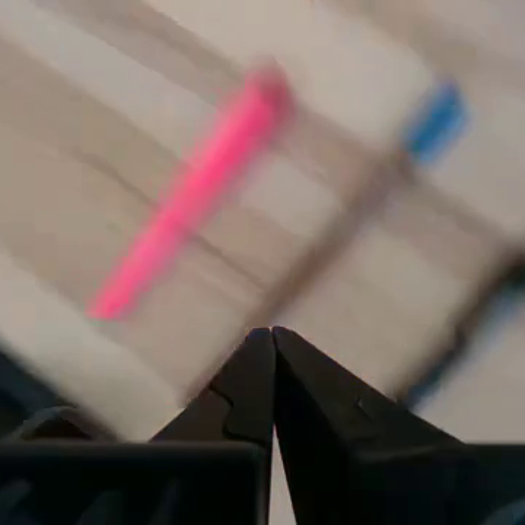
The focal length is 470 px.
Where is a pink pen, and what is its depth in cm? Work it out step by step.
Pixel: (255, 114)
Endpoints: (96, 317), (284, 77)
Apparent span = √((284 - 96)² + (317 - 77)²) = 305 px
Physical span ≈ 13.8 cm
Distance from the camera = focal length × physical span / apparent span = 470 × 13.8 / 305 = 21.3 cm
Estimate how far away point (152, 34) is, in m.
0.203
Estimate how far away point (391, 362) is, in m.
0.190
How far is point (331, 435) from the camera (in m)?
0.063
